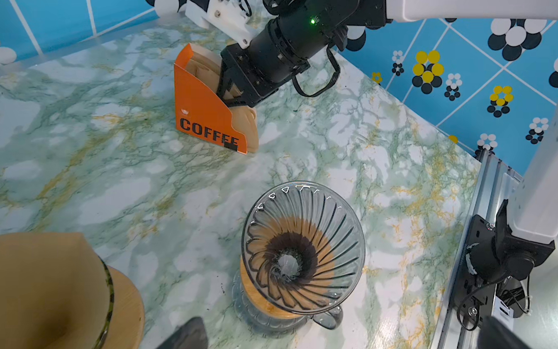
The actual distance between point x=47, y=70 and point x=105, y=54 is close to 8.0 cm.
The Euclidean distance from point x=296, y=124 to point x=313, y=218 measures 28.6 cm.
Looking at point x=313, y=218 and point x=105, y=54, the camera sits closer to point x=313, y=218.
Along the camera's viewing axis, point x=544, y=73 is 45.9 cm out.
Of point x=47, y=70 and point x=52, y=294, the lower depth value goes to point x=52, y=294.
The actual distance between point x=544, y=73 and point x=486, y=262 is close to 38.8 cm.
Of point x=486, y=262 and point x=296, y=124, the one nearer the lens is point x=486, y=262.
